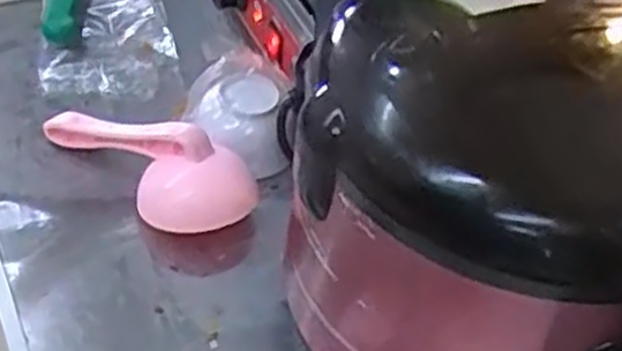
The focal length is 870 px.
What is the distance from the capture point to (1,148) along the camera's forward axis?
29.29 inches

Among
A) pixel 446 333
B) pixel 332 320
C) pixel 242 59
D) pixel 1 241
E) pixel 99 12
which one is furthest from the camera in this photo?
pixel 99 12

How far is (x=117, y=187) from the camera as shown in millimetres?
727

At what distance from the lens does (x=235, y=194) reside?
687mm

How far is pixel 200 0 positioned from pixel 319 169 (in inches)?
16.61

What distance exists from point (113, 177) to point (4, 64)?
0.182m

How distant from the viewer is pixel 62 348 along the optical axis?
1.962 ft

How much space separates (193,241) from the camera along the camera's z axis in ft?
2.241

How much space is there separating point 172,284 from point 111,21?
0.329 metres

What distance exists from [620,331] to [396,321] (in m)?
0.135

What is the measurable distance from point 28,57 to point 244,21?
212 millimetres

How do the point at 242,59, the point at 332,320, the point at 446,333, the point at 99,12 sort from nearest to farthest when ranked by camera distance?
the point at 446,333, the point at 332,320, the point at 242,59, the point at 99,12

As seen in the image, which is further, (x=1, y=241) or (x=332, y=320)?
(x=1, y=241)

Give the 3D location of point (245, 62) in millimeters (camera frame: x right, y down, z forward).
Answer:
(-59, -99, 768)

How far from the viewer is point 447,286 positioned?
0.510 metres

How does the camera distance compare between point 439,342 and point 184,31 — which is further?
point 184,31

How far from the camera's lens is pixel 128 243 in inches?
26.92

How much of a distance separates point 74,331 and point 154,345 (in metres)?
0.058

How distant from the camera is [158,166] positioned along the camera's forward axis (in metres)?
0.687

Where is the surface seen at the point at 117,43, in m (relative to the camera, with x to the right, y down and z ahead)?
(-0.190, -0.130, 0.840)

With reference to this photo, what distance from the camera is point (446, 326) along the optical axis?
20.68 inches

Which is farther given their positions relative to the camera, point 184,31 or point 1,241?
point 184,31

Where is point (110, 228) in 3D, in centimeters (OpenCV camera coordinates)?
(-16.4, 4.3, 69.4)
